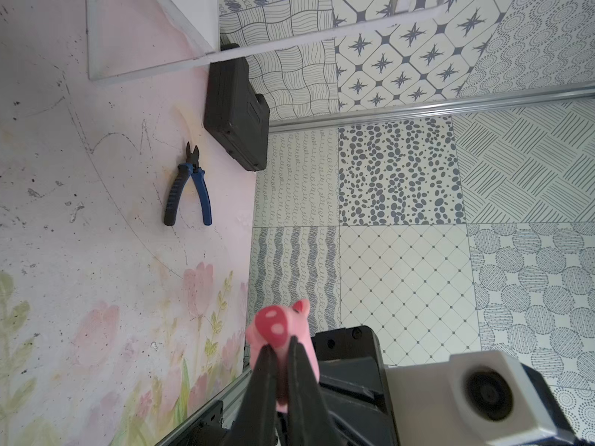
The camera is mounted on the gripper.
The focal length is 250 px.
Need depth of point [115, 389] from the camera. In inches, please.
roughly 12.0 inches
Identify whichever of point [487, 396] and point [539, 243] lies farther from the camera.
point [539, 243]
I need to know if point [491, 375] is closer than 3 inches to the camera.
no
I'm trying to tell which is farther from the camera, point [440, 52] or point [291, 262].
point [291, 262]
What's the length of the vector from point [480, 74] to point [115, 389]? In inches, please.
roughly 38.5 inches
